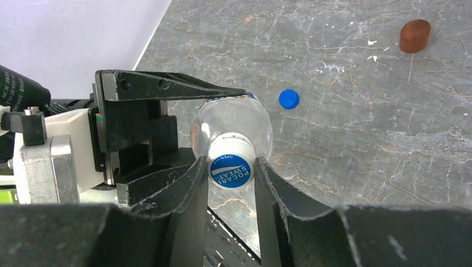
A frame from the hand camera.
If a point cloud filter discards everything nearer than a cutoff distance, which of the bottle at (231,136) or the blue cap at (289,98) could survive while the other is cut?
the blue cap
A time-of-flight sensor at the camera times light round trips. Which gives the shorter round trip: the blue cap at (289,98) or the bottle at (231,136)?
the bottle
